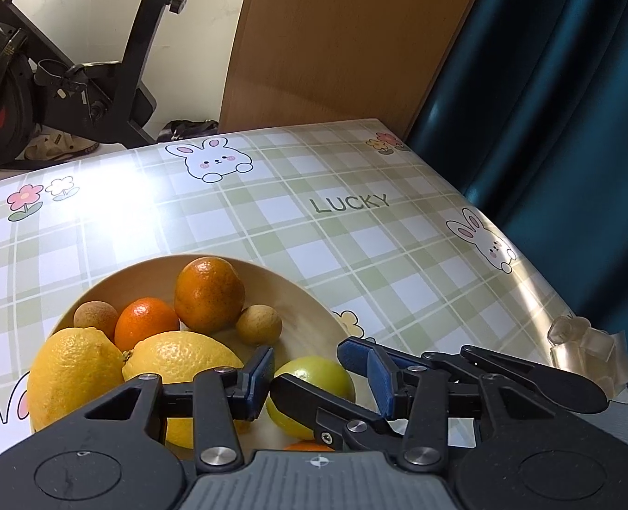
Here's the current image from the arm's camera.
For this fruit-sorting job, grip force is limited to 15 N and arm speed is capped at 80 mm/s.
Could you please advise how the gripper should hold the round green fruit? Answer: Gently, around its sides, without squeezing hard.
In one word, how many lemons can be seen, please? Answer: Two
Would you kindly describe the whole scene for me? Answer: A round bowl of assorted fruit sits on a table with a green and white checked covering decorated with rabbits and flowers. Dark gripper parts reach in from the bottom of the view. Behind the table are a brown wooden panel, a dark blue-green curtain and some black equipment.
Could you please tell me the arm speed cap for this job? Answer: 80 mm/s
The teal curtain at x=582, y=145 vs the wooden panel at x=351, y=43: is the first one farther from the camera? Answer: no
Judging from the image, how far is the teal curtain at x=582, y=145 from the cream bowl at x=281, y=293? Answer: 402 mm
